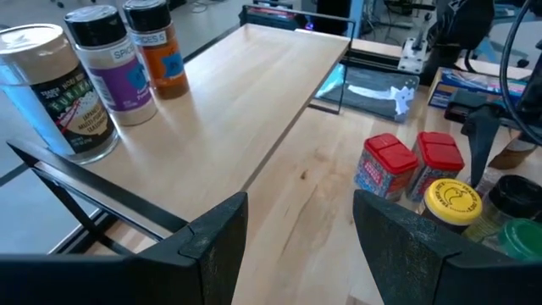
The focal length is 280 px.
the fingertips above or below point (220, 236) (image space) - Above
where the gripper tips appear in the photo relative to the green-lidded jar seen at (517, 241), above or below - Above
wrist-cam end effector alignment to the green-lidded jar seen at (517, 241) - 20.4 cm right / 9.7 cm down
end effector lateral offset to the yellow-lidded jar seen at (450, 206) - 16.2 cm right
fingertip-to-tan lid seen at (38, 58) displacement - 18.0 cm left / 5.4 cm up / 11.1 cm forward
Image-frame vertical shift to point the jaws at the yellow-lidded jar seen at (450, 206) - Down
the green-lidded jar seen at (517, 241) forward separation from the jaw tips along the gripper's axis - 10.3 cm
